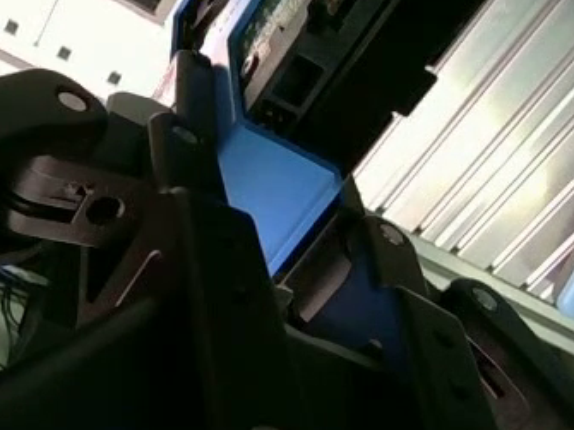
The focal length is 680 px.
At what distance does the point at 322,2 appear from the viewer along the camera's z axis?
0.414 feet

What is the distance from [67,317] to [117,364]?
1217mm

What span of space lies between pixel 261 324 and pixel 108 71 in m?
0.429

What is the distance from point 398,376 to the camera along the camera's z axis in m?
0.097

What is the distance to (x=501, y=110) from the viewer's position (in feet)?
1.727

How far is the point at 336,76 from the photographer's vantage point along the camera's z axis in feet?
0.426

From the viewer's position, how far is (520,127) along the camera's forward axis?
1.760 ft

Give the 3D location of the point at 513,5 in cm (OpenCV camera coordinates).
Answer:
(15.5, -14.5, 48.1)

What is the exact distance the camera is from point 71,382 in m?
0.070

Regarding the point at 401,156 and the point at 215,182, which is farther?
the point at 401,156

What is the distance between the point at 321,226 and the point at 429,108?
0.400 metres

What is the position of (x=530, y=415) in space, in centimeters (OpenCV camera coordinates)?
(3.8, 3.2, 11.5)

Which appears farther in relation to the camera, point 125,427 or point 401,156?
point 401,156

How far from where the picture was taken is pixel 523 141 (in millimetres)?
544

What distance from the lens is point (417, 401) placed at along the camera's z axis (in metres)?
0.090

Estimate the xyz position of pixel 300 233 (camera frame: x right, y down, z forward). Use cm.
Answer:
(0.3, 0.4, 14.1)

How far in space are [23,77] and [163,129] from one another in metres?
0.025

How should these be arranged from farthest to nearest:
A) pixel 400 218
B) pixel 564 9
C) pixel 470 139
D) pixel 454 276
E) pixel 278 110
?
pixel 454 276, pixel 400 218, pixel 470 139, pixel 564 9, pixel 278 110

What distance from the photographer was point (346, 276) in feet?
0.420

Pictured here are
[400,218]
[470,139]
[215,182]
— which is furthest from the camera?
[400,218]

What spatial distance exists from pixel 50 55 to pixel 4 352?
1.218 m

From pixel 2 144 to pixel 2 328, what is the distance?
151.4 centimetres
